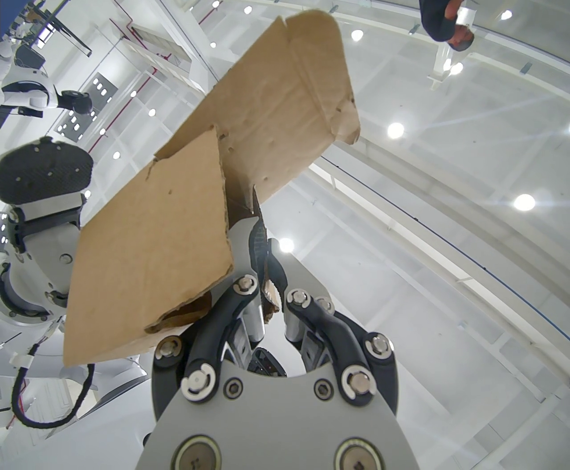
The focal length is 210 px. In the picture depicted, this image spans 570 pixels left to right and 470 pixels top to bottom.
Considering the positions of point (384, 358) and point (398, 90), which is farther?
point (398, 90)

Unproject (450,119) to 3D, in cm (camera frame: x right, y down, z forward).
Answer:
(335.1, -236.5, 389.8)

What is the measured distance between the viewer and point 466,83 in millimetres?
3588

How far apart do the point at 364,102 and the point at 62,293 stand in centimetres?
591.7

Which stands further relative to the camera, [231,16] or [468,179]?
[231,16]

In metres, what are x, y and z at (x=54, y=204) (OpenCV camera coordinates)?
(-0.159, -0.026, 0.141)

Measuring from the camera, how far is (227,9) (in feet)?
18.431

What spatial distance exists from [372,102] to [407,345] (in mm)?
4967

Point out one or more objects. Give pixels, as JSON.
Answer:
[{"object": "carton", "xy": [268, 116]}]

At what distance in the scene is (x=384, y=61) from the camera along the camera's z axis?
169.01 inches

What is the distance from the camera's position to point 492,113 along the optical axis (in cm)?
349.9

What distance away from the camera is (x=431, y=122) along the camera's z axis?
407.9 centimetres

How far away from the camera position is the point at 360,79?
462.2 centimetres

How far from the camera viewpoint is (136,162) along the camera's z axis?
6467 millimetres

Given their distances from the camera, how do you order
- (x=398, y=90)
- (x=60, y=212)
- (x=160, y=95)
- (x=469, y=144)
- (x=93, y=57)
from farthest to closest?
(x=160, y=95)
(x=93, y=57)
(x=398, y=90)
(x=469, y=144)
(x=60, y=212)

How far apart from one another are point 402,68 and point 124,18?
7165 millimetres

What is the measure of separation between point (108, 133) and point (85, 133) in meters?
0.651

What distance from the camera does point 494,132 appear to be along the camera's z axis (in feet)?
11.711
